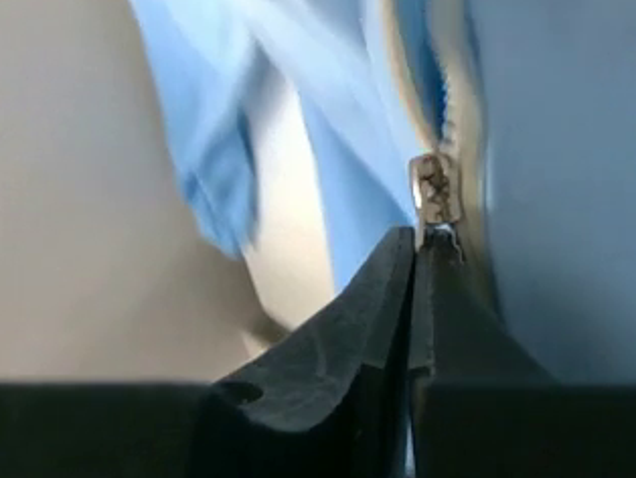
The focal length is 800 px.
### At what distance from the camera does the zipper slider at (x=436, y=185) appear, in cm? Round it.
14 cm

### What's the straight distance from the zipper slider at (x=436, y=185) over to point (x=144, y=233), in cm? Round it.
61 cm

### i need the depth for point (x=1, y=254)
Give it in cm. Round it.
68 cm

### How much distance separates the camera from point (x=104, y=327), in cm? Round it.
74 cm

